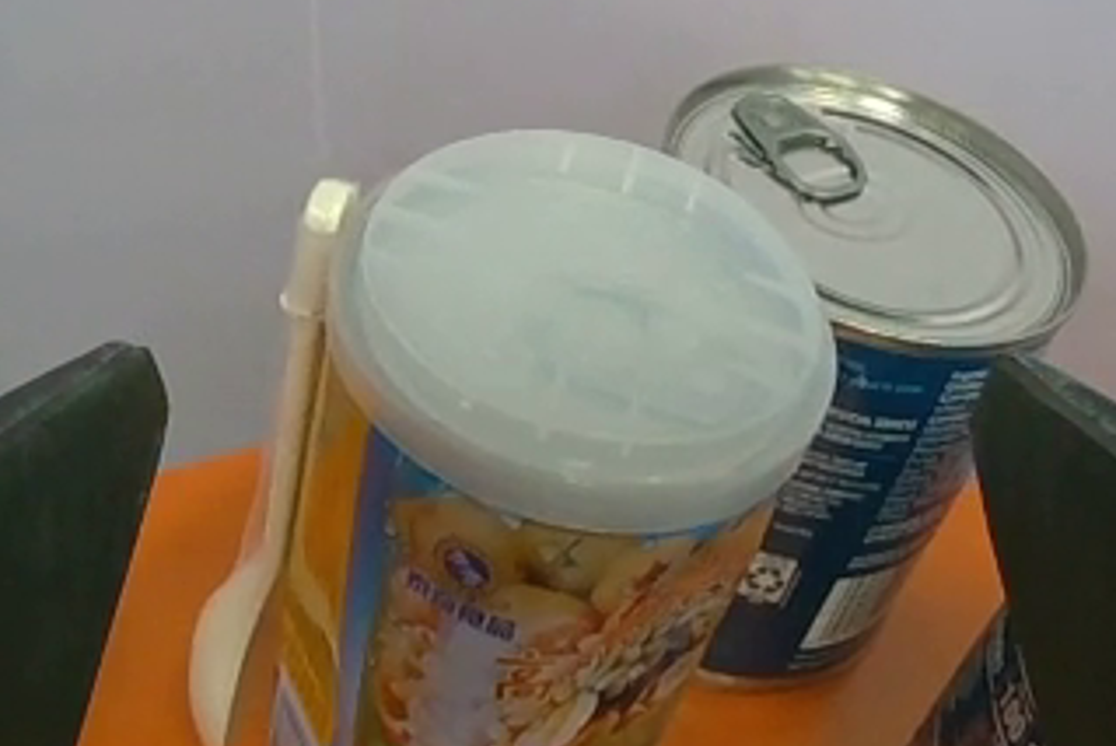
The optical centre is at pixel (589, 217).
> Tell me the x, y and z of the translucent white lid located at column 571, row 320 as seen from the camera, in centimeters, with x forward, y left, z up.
(16.7, 0.2, -1.3)
